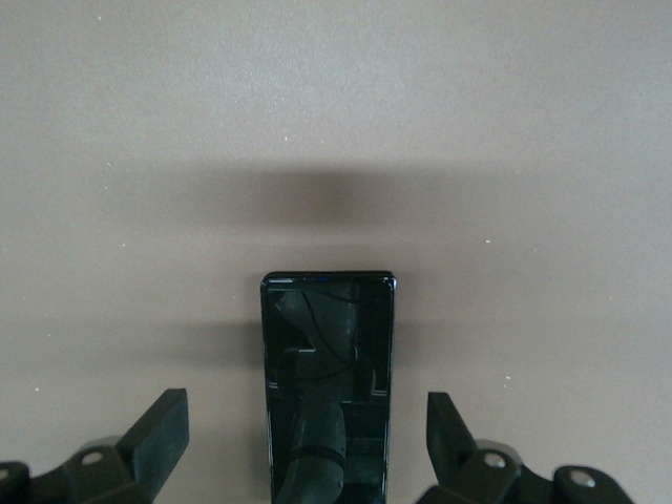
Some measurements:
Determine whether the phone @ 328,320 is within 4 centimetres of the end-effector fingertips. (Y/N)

N.

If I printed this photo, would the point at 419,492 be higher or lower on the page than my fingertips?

Lower.

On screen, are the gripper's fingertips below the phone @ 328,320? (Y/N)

Y.

